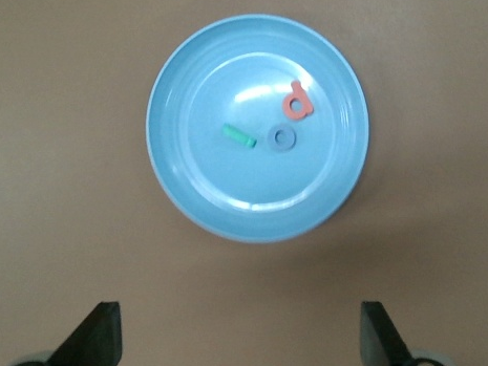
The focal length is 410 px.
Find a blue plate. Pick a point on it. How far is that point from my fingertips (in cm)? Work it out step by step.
Where the fingertips would meet: at (242, 310), depth ≈ 16.4 cm
Blue plate: at (258, 126), depth ≈ 37.3 cm
Forward = object depth − fingertip depth = 37.3 − 16.4 = 20.9 cm
Right of the fingertips ≈ 0.2 cm
Down from the fingertips ≈ -9.0 cm
Total distance = √(forward² + right² + down²) = √(20.9² + 0.2² + (-9.0)²) = 22.8 cm
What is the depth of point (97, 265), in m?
0.423
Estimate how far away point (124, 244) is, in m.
0.415
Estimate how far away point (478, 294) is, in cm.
36.3
